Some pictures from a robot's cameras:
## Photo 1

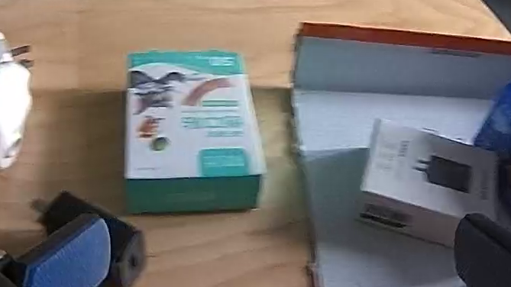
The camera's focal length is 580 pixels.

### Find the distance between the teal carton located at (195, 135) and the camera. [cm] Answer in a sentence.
The photo places the teal carton located at (195, 135) at a depth of 29.0 cm.

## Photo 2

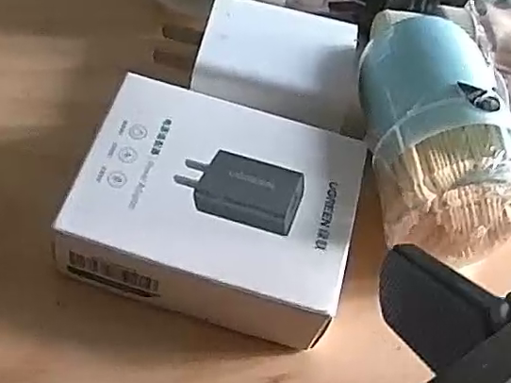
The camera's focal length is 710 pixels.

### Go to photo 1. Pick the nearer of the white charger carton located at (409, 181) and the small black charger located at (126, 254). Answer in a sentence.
Between the white charger carton located at (409, 181) and the small black charger located at (126, 254), the one that comes first in depth is the small black charger.

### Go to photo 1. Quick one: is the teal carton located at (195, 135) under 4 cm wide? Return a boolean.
false

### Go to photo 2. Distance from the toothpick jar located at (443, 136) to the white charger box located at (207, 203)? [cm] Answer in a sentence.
The segment joining the white charger box located at (207, 203) and the toothpick jar located at (443, 136) has a length of 6.6 cm.

